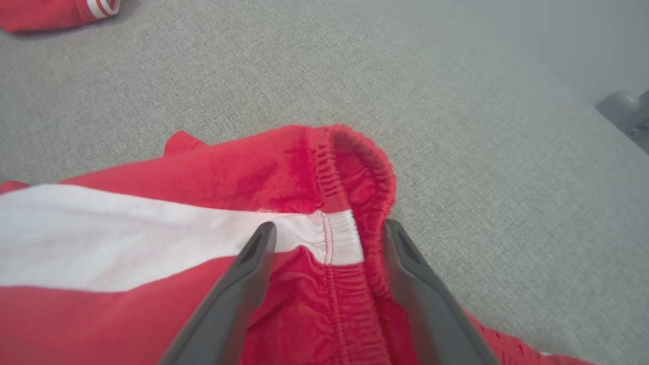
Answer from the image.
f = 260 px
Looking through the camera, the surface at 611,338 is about 11.0 cm away.
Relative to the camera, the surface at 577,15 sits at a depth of 34.0 cm.
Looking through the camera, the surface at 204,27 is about 19.2 cm away.
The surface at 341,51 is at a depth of 17.6 cm.
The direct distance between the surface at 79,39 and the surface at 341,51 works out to 19.8 cm.
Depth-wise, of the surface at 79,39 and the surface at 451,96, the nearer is the surface at 451,96.
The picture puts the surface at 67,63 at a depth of 18.8 cm.
